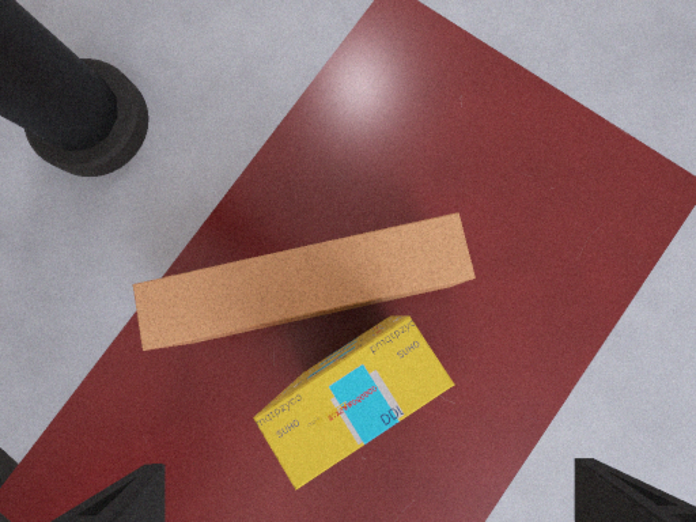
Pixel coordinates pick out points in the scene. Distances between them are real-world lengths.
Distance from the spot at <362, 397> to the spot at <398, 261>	99mm
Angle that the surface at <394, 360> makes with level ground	0°
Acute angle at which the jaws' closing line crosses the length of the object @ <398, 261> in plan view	12°
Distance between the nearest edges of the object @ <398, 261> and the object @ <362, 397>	12mm
